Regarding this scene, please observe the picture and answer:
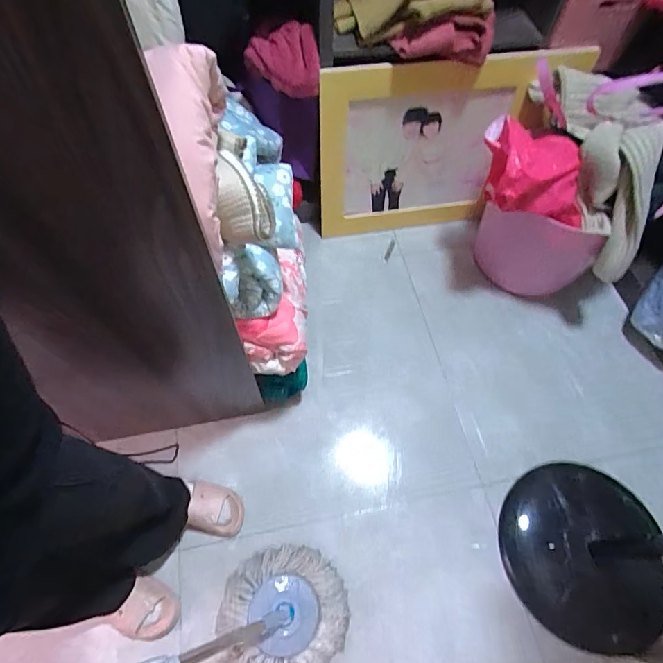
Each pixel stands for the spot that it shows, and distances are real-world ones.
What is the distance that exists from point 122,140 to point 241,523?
90.6 cm

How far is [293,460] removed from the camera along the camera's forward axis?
3.665 ft

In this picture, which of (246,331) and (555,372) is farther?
(555,372)

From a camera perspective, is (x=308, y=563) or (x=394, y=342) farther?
(x=394, y=342)

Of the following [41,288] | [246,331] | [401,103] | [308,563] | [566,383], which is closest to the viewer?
[41,288]

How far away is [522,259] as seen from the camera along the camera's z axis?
1422 millimetres

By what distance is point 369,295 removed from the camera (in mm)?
1390

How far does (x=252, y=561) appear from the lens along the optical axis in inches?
38.53

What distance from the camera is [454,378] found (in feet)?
4.05

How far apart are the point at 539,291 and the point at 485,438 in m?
0.59

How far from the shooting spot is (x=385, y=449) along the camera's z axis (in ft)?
3.74

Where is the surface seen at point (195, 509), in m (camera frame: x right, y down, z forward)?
(-0.325, 0.427, 0.985)

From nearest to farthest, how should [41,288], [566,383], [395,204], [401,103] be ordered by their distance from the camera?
[41,288] → [401,103] → [566,383] → [395,204]

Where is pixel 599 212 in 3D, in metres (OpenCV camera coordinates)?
(0.678, -0.301, 1.038)

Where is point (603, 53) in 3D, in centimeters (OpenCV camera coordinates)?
(74.2, -75.7, 111.9)

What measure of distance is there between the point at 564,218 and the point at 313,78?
2.496 ft

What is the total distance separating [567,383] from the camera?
125.6 cm

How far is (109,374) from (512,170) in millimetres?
977

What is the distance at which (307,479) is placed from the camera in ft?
3.59

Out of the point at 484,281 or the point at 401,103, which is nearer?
the point at 401,103

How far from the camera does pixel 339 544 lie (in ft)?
3.31

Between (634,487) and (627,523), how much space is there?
0.537ft

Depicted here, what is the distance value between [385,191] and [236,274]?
31.95 inches
